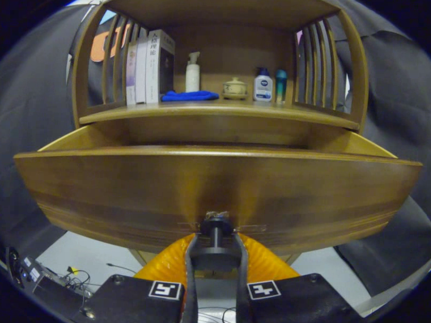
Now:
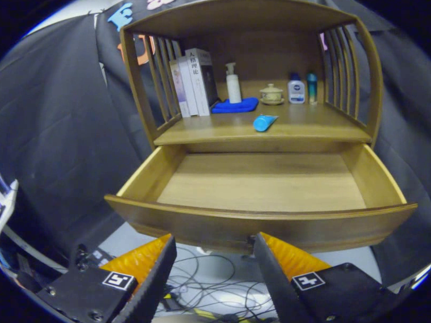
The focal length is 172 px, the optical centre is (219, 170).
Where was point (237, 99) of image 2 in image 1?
[194, 90]
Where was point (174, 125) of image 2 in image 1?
[113, 109]
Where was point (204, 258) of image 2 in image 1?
hidden
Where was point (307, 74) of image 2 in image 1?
[277, 70]
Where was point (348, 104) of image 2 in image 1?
[323, 98]
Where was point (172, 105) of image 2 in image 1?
[118, 91]
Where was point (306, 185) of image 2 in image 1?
hidden
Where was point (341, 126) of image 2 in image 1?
[320, 115]
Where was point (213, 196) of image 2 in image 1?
hidden
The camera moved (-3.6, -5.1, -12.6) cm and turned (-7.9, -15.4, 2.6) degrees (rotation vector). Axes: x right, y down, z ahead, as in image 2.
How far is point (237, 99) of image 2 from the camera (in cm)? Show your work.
Same point in image 1: (194, 90)
Lens distortion: too large to triangulate
Depth: about 56.8 cm
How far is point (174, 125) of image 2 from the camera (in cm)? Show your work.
Same point in image 1: (113, 109)
Lens distortion: too large to triangulate
Depth: about 47.7 cm
